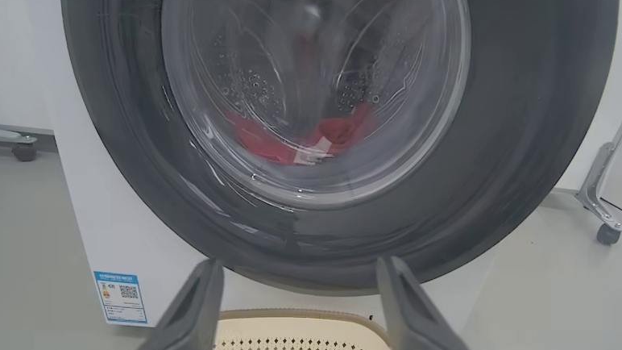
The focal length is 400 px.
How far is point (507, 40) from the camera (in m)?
0.348
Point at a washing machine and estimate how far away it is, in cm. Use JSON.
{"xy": [323, 75], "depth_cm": 47.0}
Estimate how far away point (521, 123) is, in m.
0.369
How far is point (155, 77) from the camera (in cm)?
40.9
